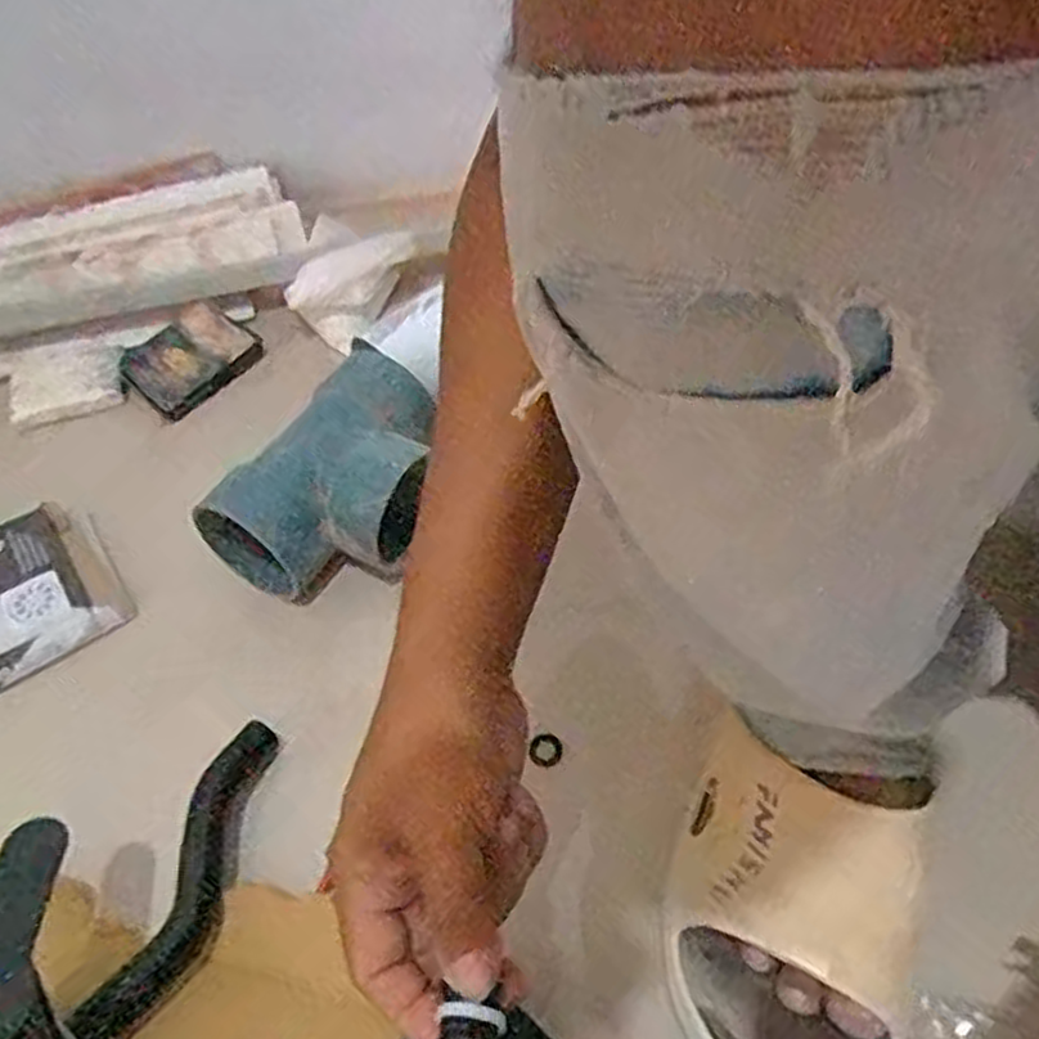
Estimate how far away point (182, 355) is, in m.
0.726
